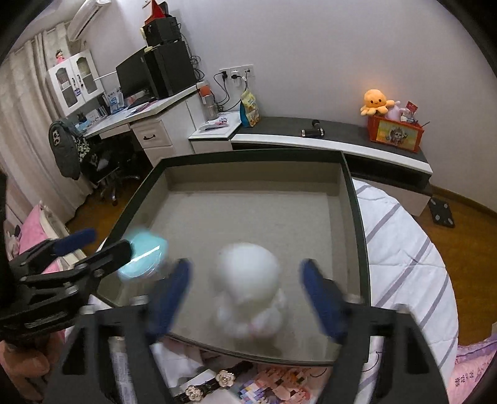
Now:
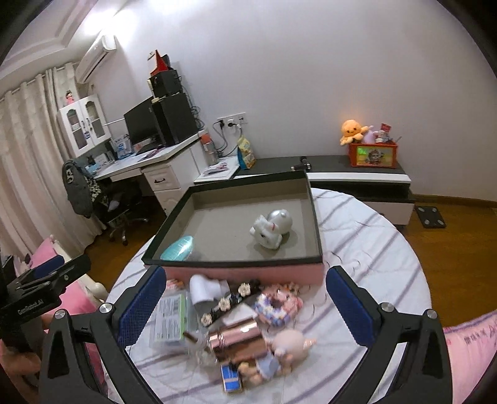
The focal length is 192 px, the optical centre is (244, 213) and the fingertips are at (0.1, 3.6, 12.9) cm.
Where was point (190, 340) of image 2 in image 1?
out of view
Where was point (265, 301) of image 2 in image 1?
[257, 393]
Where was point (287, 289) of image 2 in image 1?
[292, 378]
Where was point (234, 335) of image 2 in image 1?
out of view
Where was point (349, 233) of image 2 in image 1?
[396, 274]
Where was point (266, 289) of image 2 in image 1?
[260, 374]
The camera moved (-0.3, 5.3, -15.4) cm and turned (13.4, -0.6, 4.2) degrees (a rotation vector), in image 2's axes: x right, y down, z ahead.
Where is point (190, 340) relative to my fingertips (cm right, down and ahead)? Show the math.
Match in image 1: out of view, so can't triangulate
Estimated depth ≈ 16.1 cm
Right of the camera ≈ -5.6 cm
Down from the camera ≈ 13.1 cm
Offset = (right, down, depth) - fingertips = (-5.6, 13.1, 16.1) - (0.1, 3.6, 12.9) = (-5.7, 9.5, 3.2) cm
Is that point where the fingertips would close? no
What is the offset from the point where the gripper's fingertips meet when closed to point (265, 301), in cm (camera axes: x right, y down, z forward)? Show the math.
Match in image 1: (257, 393)
Lens distortion: too large to triangulate
Estimated depth ≈ 22.0 cm
Right of the camera ≈ 2.5 cm
Down from the camera ≈ 10.9 cm
Offset = (right, down, depth) - fingertips = (2.5, 10.9, 22.0) - (0.1, 3.6, 12.9) = (2.4, 7.3, 9.1) cm
Is that point where the fingertips would close? no
